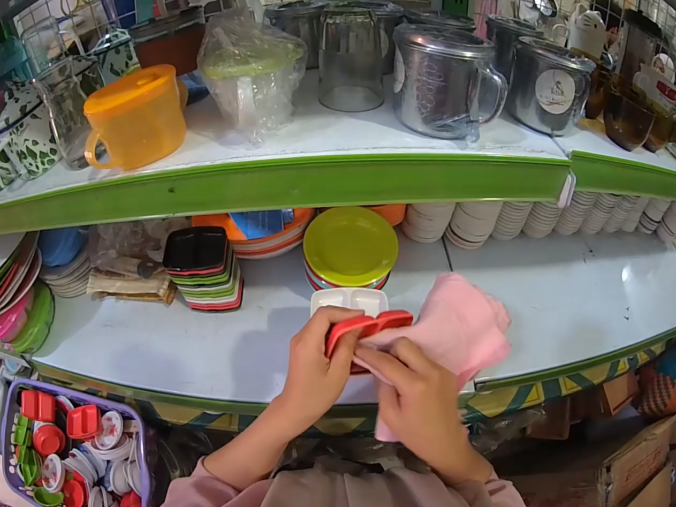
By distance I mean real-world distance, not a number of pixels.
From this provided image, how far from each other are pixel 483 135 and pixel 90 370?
72.6 cm

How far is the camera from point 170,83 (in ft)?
0.712

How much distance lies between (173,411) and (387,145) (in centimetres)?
61.4

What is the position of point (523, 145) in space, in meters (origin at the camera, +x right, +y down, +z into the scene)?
(0.173, -0.096, 0.257)

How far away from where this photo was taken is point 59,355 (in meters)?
0.480

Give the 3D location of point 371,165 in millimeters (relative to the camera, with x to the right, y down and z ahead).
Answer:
(25, -64, 236)

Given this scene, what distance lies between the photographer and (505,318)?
383mm

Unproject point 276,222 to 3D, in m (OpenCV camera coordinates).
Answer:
(-0.118, -0.059, 0.625)

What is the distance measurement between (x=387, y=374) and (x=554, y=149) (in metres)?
0.267

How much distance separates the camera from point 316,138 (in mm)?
257

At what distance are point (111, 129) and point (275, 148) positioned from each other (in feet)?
0.466

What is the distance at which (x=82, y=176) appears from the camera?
247mm

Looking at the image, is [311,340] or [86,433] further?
[86,433]

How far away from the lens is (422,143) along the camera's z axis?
0.253 meters

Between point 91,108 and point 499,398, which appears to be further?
point 499,398

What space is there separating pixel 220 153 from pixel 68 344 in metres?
0.595

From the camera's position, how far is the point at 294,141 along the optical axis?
0.256 metres

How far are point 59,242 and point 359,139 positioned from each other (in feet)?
1.875

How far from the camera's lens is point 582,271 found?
0.609 m

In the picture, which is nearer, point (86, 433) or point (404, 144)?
point (404, 144)

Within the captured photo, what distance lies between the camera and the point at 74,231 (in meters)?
0.470
